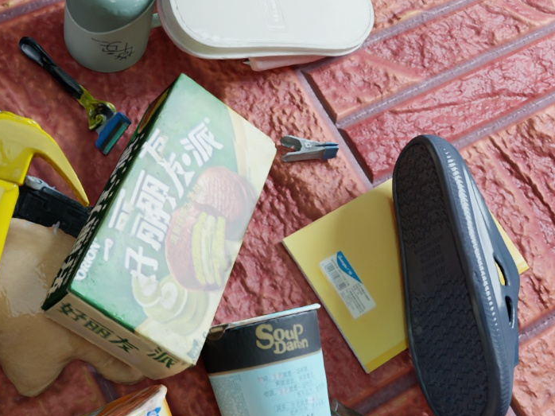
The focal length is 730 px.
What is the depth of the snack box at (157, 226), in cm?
60.6
